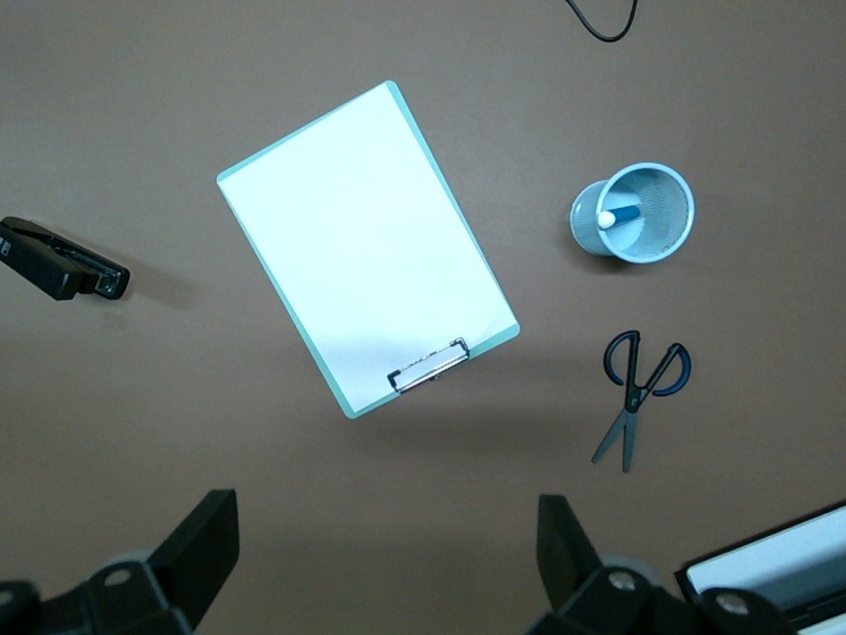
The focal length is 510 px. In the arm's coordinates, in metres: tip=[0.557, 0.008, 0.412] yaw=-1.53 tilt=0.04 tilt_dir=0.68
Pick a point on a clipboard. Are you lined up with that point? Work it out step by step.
Clipboard: at (348, 212)
Where the gripper would land: (421, 341)
Gap right in the picture ≈ -0.078 m
Gap up in the picture ≈ 0.143 m
Picture right, in the arm's axes = (cos(yaw), sin(yaw)) = (cos(-1.53), sin(-1.53)) = (0.041, -0.999)
Picture up, in the arm's axes = (-sin(yaw), cos(yaw)) = (0.999, 0.041)
Move = gap right * picture right + gap up * picture up = -0.078 * (0.041, -0.999) + 0.143 * (0.999, 0.041) = (0.140, 0.084) m
Goal = tip + move = (0.557, 0.008) + (0.140, 0.084) = (0.697, 0.092) m
Distance to move = sqrt(0.140^2 + 0.084^2) = 0.163 m
Lined up (within 0.02 m)? 0.163 >= 0.02, so no
